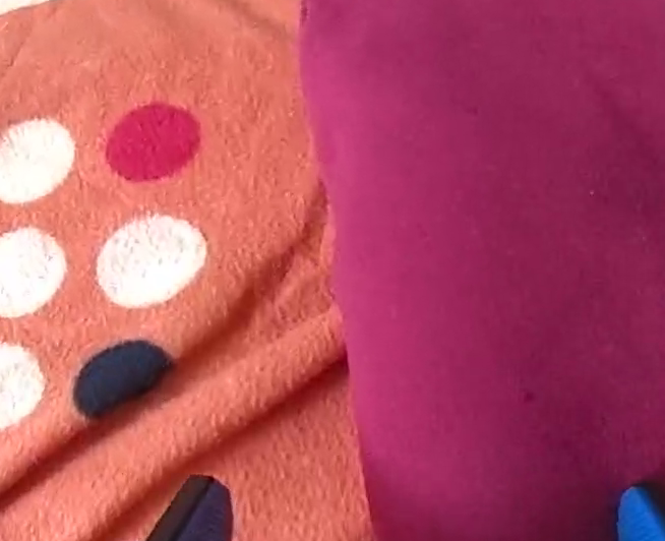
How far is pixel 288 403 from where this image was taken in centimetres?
17.6

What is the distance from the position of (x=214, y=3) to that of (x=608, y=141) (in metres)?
0.162

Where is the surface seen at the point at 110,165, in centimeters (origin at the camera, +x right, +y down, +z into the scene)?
(-7.7, -3.7, 20.2)

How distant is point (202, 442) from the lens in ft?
0.537

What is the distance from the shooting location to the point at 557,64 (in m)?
0.151

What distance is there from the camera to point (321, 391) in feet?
0.586

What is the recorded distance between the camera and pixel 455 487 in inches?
4.52

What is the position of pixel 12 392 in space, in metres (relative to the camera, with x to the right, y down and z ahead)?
(-0.103, 0.036, 0.177)

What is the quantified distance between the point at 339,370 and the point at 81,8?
0.609 ft

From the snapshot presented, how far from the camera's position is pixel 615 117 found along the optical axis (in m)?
0.145

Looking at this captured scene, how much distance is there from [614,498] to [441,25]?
0.125 m

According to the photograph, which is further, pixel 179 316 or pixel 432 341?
pixel 179 316

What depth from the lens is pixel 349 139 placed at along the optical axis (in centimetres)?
15.6

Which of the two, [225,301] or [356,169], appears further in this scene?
[225,301]

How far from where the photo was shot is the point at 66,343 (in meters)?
0.184

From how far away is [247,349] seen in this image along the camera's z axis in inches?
7.25

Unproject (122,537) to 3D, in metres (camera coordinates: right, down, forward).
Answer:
(-0.060, 0.072, 0.155)

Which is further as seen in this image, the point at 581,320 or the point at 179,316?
the point at 179,316

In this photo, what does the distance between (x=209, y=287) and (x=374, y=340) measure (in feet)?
0.228

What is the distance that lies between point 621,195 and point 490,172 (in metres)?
0.033

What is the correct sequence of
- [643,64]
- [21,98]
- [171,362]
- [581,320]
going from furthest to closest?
[21,98] → [171,362] → [643,64] → [581,320]

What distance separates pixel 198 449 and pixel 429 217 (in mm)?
89

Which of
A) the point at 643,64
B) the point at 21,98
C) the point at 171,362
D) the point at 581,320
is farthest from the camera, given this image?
the point at 21,98
